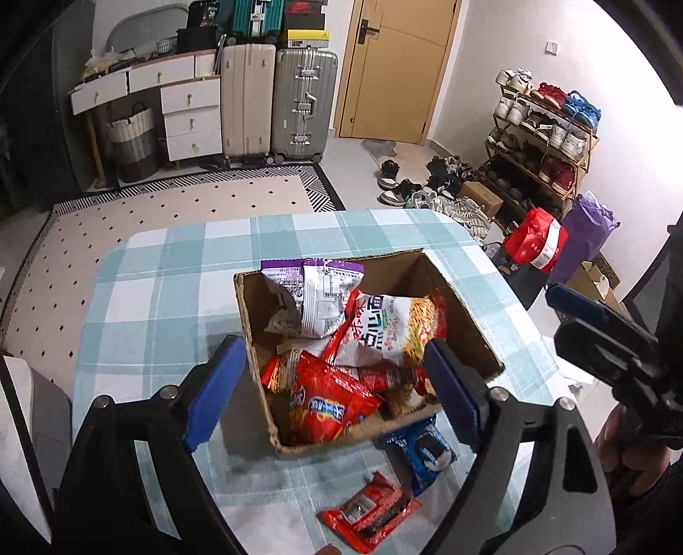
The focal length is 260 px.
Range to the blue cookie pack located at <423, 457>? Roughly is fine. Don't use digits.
Twenty-three centimetres

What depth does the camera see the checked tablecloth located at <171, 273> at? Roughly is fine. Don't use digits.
Thirty-nine centimetres

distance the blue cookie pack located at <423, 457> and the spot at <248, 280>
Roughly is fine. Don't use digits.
Twenty-eight centimetres

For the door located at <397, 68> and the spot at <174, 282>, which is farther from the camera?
The door located at <397, 68>

